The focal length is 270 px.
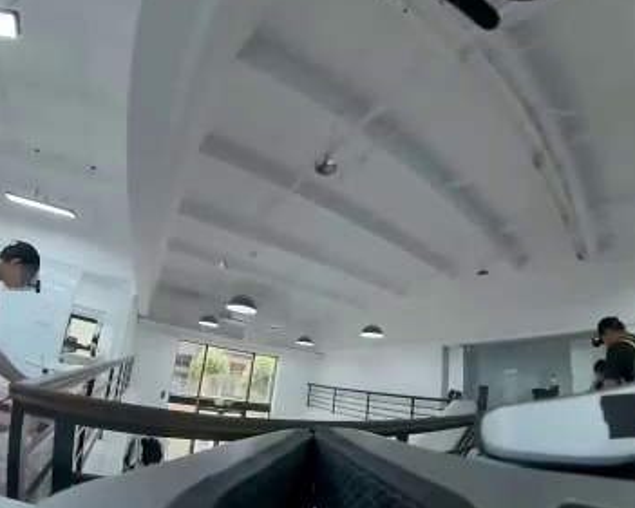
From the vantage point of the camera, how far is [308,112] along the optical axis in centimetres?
289.4

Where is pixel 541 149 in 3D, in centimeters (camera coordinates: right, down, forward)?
(225.4, -115.4, 230.9)

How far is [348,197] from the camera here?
422.2 cm

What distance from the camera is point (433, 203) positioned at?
3983mm

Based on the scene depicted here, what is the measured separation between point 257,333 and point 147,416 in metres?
6.838

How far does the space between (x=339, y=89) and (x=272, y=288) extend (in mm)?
5414

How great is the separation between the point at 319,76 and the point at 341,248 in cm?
354.6

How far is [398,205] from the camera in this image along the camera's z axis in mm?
4175

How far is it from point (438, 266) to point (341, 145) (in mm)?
3581

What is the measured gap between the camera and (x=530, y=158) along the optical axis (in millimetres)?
2501

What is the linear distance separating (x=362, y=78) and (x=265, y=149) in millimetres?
1540

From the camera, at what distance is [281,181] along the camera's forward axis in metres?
3.815

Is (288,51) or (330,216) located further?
(330,216)

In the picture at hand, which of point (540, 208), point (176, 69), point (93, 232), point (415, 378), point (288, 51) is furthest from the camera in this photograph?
point (415, 378)

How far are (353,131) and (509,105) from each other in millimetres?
1534

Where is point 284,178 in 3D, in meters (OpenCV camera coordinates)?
(-0.454, -1.082, 3.849)

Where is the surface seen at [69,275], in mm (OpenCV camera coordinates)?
(-4372, 209, 3821)

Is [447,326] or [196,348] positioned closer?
[447,326]

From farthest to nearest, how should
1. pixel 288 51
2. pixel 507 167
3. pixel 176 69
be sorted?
pixel 507 167 → pixel 288 51 → pixel 176 69

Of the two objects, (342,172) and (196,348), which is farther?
(196,348)

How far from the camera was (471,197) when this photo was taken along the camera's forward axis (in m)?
3.656

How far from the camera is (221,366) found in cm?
649.8

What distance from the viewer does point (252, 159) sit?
3611mm
